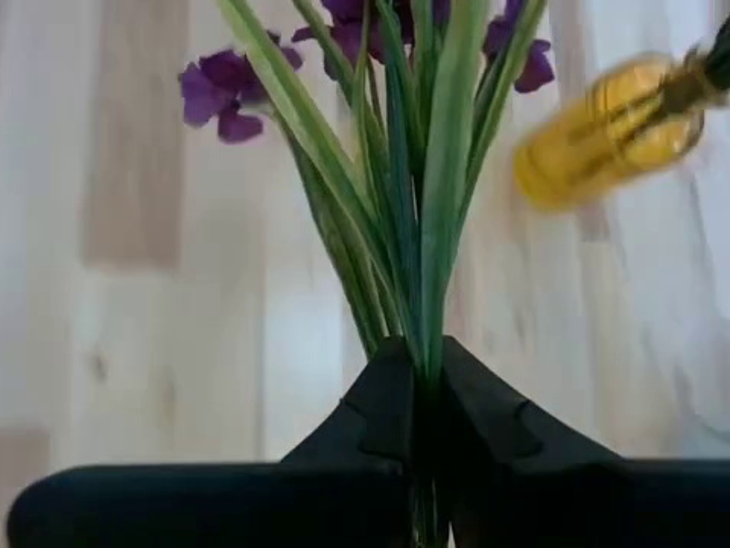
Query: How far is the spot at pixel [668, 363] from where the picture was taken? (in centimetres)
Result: About 35.9 cm from the camera.
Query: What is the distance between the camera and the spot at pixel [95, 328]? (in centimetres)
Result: The spot at pixel [95, 328] sits about 24.4 cm away.
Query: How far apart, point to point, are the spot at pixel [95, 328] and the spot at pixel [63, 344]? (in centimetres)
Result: About 1.6 cm.
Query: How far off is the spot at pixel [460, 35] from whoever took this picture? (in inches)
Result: That's 4.1 in.
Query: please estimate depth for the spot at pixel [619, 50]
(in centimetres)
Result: I'd say 40.2 cm.
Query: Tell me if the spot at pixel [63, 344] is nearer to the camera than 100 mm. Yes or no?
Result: no
